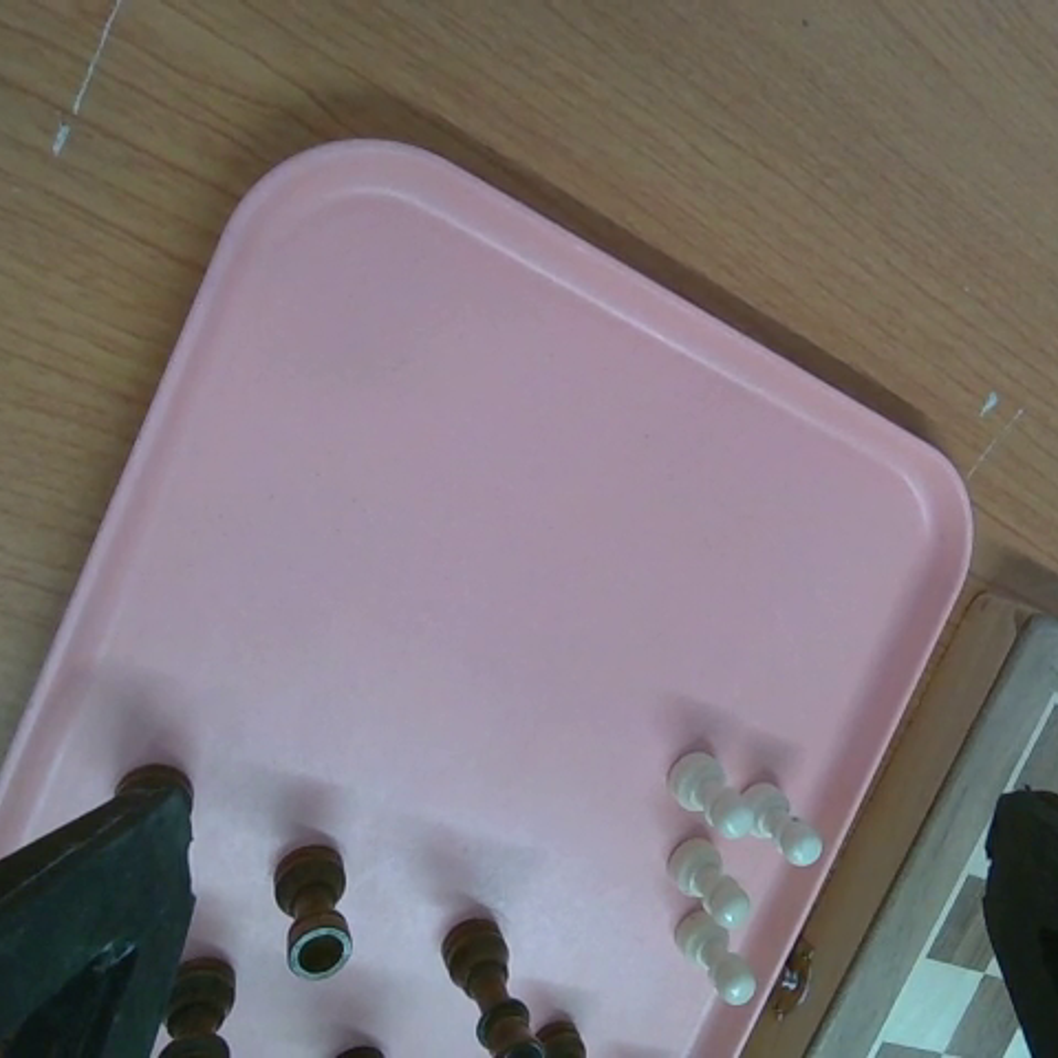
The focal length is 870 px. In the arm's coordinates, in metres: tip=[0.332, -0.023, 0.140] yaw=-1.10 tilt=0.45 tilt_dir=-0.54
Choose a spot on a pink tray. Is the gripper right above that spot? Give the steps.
Pink tray: at (481, 534)
Going straight down, the gripper lands at: (394, 580)
Error right in the image: about 0.022 m
Error up in the image: about 0.010 m
Image right, in the arm's axes = (cos(yaw), sin(yaw)) = (cos(-1.10), sin(-1.10)) = (0.454, -0.891)
Image up, in the arm's axes = (-sin(yaw), cos(yaw)) = (0.891, 0.454)
Move = error right * image right + error up * image up = 0.022 * (0.454, -0.891) + 0.010 * (0.891, 0.454) = (0.019, -0.015) m
New position = tip + move = (0.332, -0.023) + (0.019, -0.015) = (0.351, -0.038) m
Distance to move = sqrt(0.019^2 + (-0.015)^2) = 0.024 m
Lined up (within 0.02 m)? 0.024 >= 0.02, so no
